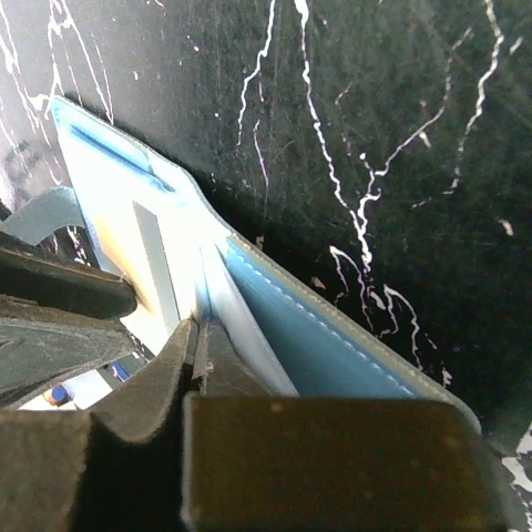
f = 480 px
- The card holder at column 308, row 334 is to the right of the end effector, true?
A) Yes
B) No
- A)
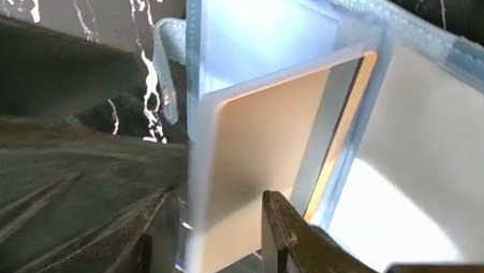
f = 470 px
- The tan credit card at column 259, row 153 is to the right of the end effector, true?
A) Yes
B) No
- A)
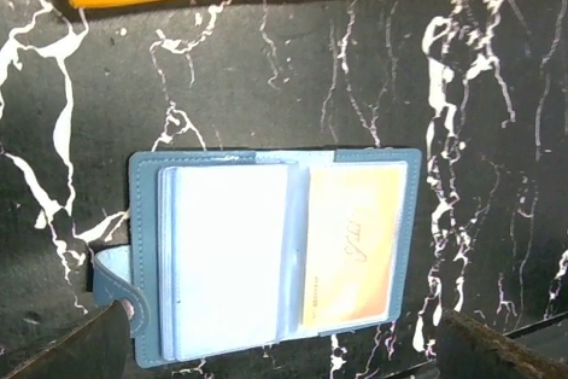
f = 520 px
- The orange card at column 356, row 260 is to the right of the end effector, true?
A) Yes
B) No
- A)
